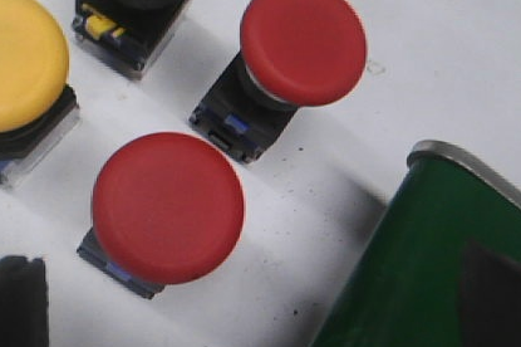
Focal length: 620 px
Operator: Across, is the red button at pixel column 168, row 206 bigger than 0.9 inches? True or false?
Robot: true
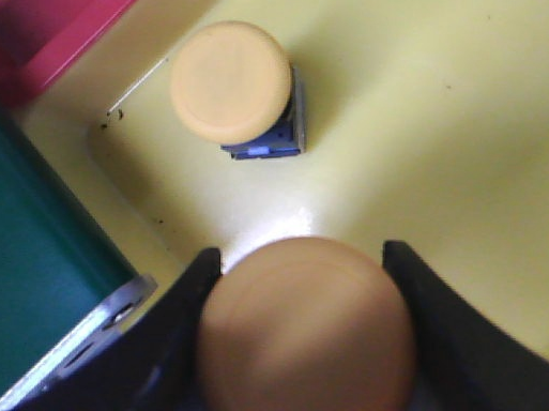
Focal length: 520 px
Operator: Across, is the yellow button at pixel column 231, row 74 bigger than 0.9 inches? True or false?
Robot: true
